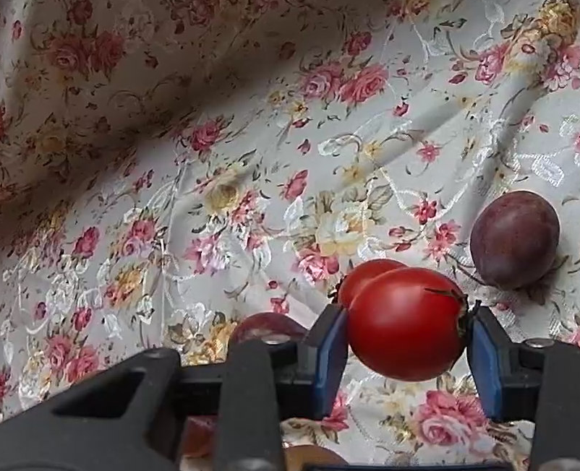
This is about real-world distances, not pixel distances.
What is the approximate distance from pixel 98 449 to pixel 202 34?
30.2 cm

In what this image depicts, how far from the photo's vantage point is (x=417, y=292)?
12.0cm

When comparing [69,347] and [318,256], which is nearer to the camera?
[318,256]

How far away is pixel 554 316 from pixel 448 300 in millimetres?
97

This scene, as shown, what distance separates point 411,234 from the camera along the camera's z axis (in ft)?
0.777

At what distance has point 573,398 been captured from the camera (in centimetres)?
6.8

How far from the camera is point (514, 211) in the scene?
0.614 feet

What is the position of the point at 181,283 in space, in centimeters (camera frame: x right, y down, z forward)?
(-6.0, 2.7, 29.2)

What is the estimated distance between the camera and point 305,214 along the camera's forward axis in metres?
0.272

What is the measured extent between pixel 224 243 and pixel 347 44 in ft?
0.452

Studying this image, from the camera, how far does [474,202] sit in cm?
22.2

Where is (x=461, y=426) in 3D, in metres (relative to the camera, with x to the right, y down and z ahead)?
(0.063, 0.075, 0.191)

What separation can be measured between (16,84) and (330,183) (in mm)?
225

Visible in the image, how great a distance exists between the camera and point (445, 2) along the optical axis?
0.888 ft

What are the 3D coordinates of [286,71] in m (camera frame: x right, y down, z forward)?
(-0.004, -0.101, 0.324)

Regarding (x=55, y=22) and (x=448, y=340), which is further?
(x=55, y=22)

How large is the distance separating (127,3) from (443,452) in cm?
29.2

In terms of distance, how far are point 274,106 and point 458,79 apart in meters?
0.112

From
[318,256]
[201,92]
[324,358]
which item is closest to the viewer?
[324,358]

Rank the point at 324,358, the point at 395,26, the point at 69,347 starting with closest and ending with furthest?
the point at 324,358 → the point at 395,26 → the point at 69,347

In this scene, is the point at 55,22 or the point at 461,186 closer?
the point at 461,186

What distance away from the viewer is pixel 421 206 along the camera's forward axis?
24.0 cm

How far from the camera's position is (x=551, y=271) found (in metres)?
0.198
